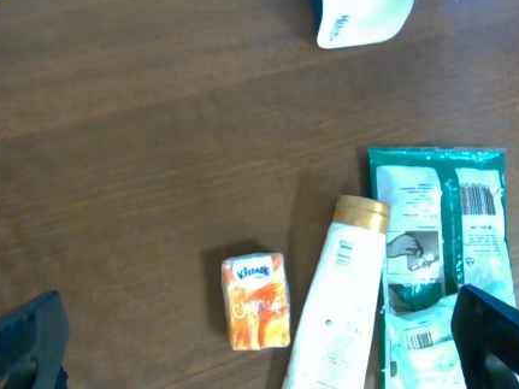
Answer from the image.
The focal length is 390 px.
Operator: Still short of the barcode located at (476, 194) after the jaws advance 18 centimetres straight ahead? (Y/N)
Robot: Y
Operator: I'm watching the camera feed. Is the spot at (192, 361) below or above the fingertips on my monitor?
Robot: below
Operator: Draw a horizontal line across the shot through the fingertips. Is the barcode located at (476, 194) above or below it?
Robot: above
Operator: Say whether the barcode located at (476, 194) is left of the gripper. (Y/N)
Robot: N
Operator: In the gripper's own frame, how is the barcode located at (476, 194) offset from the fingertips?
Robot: 20.7 centimetres right, 11.2 centimetres down and 25.9 centimetres forward
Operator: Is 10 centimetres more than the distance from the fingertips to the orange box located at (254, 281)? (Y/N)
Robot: N
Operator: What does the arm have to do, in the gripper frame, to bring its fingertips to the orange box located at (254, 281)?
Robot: 0.7 centimetres left, 15.9 centimetres down and 19.1 centimetres forward
